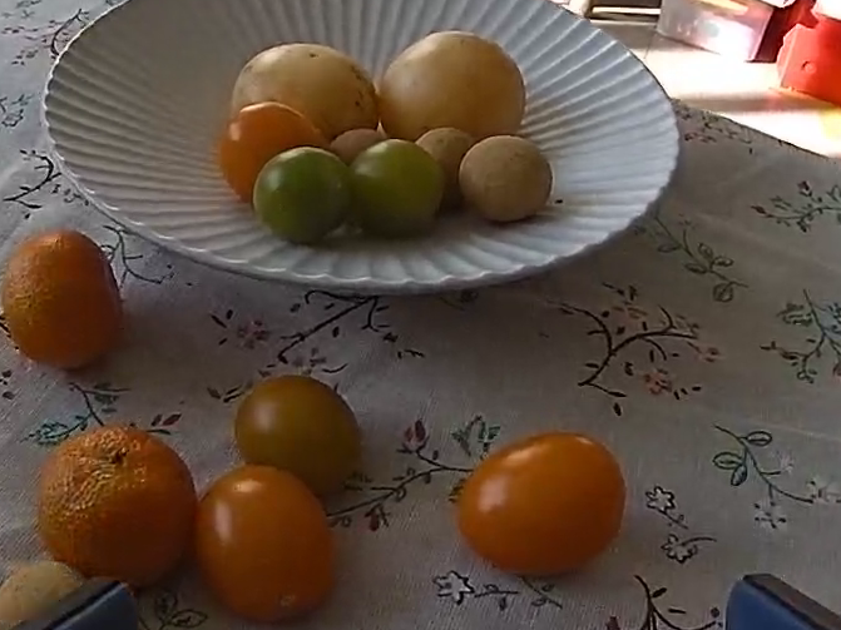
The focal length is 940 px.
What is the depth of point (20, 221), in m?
0.283
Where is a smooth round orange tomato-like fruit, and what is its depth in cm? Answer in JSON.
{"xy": [262, 526], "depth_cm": 19.4}
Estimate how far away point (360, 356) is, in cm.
25.6
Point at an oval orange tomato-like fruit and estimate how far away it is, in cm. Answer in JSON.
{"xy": [540, 510], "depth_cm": 20.0}
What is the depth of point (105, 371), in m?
0.249
